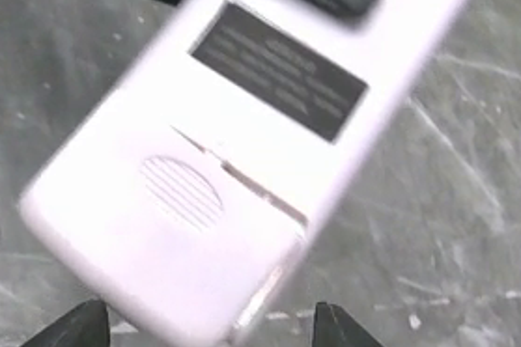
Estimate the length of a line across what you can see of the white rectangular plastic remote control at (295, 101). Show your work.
True span ≈ 5.3 cm
Opposite edges: (180, 6), (365, 159)
Apparent span = √((365 - 180)² + (159 - 6)²) = 240 px
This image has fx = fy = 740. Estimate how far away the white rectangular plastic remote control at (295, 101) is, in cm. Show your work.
Depth = focal length · true span / apparent span = 740 · 5.3 / 240 = 16.3 cm
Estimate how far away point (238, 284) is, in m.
0.146
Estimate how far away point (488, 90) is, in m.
0.402
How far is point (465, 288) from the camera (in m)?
0.377
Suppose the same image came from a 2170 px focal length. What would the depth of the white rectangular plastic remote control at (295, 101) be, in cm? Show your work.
Depth = focal length · true span / apparent span = 2170 · 5.3 / 240 = 47.9 cm
